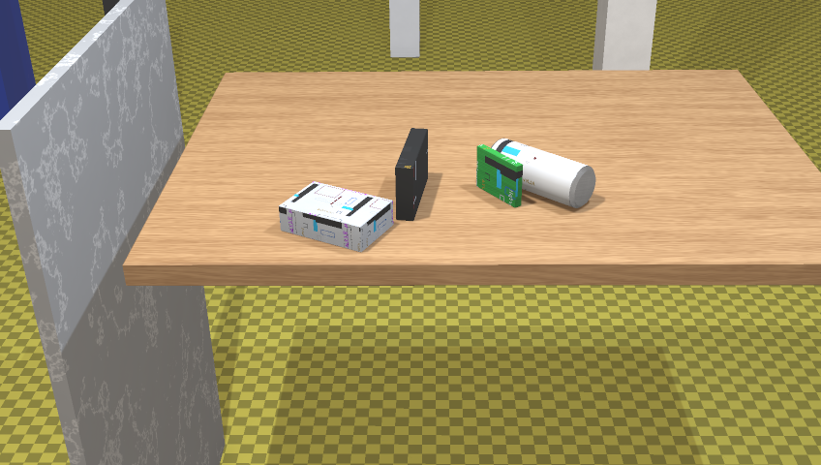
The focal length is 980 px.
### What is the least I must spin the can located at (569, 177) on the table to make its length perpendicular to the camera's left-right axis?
about 47 degrees

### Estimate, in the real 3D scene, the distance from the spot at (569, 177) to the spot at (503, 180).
about 81 mm

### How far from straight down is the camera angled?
about 61 degrees

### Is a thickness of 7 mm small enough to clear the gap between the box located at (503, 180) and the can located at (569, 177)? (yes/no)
no

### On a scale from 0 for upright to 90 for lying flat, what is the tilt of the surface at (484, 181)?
about 0 degrees

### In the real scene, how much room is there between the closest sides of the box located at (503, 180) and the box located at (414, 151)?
about 64 mm

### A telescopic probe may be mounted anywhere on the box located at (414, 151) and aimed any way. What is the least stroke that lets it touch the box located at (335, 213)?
about 12 mm

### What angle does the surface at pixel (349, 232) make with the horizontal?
about 90 degrees

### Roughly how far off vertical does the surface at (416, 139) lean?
about 89 degrees

